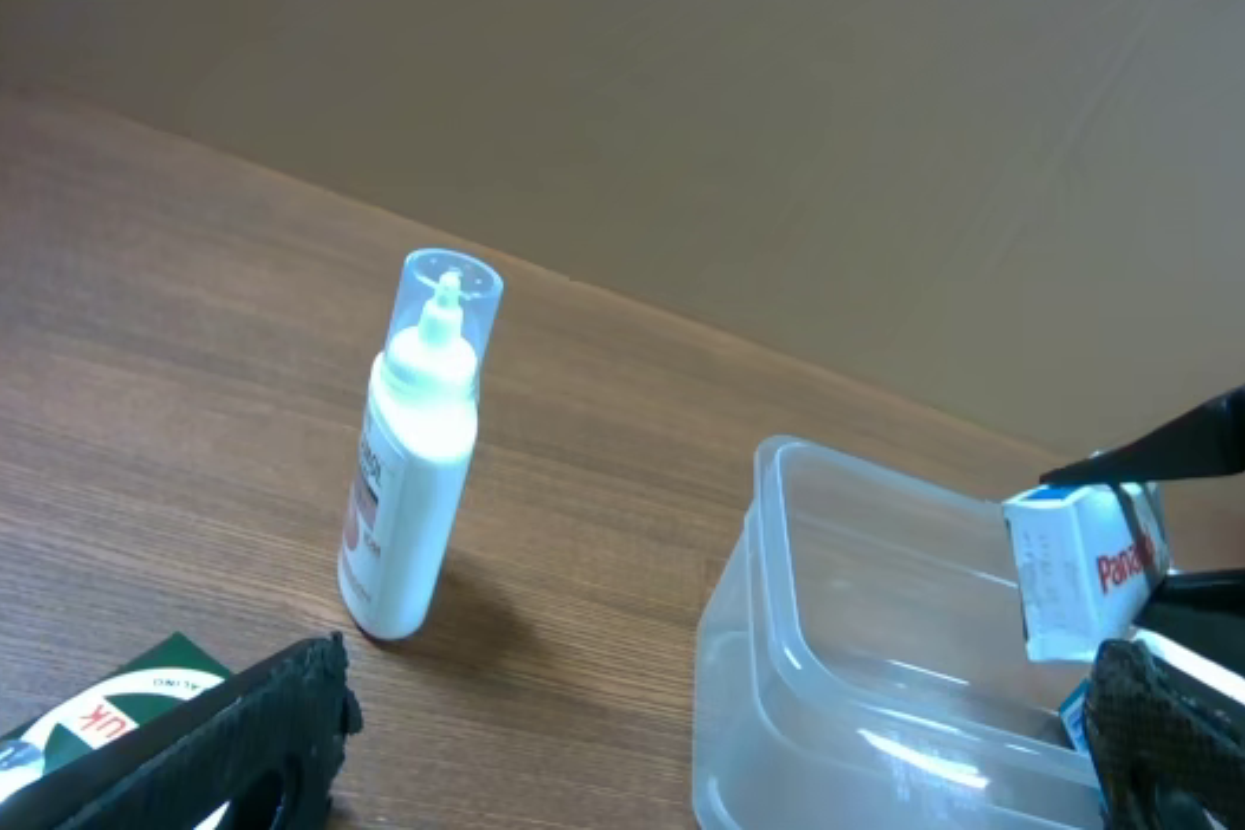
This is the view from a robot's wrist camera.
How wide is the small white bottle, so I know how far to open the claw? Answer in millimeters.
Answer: 34
